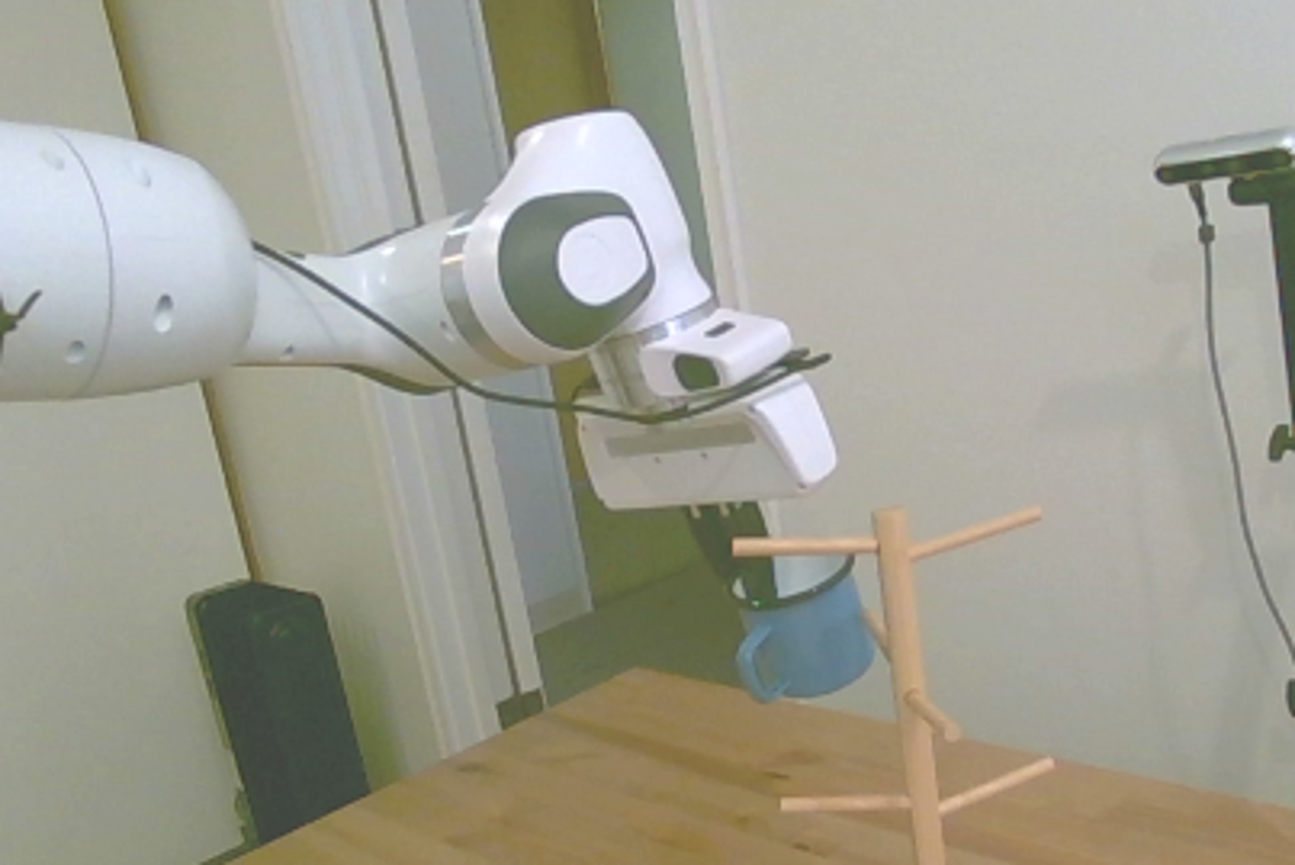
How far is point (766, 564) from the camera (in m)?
0.865
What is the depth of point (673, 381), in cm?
77.3
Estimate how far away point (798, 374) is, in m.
0.782
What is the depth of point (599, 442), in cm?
87.0
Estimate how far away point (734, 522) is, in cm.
83.8
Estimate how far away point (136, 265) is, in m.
0.493
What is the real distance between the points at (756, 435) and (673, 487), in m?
0.094
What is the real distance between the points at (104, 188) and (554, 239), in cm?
23.3
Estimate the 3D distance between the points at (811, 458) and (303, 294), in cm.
29.9
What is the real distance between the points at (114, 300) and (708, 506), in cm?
41.0
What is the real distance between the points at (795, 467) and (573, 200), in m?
0.200
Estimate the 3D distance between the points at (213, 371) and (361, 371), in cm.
19.5
